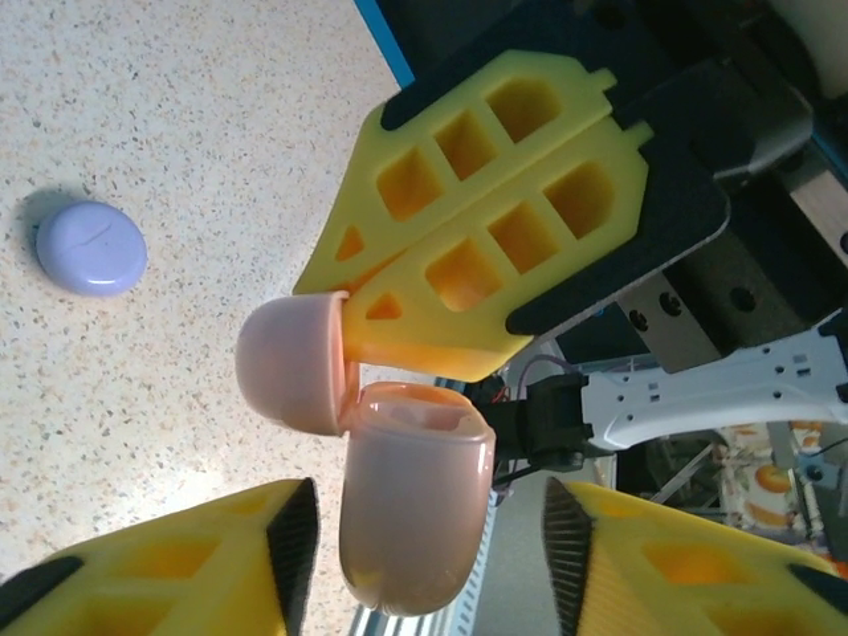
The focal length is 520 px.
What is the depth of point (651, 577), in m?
0.064
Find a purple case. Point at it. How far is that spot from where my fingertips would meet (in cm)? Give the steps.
Where the fingertips would meet: at (430, 506), depth ~ 9.3 cm
Purple case: at (90, 248), depth ~ 25.0 cm
Ahead = object depth - fingertip depth = 25.0 - 9.3 = 15.7 cm
Right of the fingertips ~ -16.5 cm
Down from the fingertips ~ -6.8 cm
Straight-line distance = sqrt(ahead**2 + right**2 + down**2) = sqrt(15.7**2 + (-16.5)**2 + (-6.8)**2) = 23.8 cm
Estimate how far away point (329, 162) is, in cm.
45.4
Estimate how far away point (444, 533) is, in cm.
6.8
